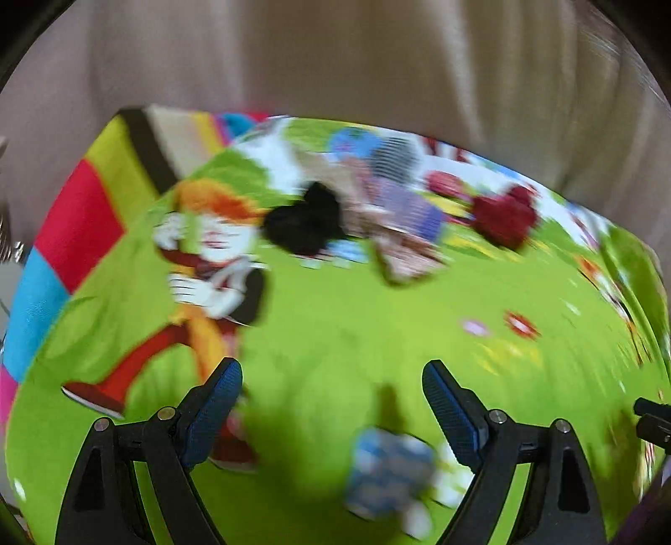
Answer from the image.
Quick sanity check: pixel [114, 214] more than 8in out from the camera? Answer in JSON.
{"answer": false}
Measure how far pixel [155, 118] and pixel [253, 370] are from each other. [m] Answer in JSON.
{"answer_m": 0.238}
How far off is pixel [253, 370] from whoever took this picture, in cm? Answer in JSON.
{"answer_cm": 14.4}
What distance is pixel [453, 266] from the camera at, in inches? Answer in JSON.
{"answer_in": 9.2}
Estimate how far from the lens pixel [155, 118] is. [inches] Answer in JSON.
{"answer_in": 6.2}
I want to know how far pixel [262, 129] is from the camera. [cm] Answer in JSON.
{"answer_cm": 35.3}
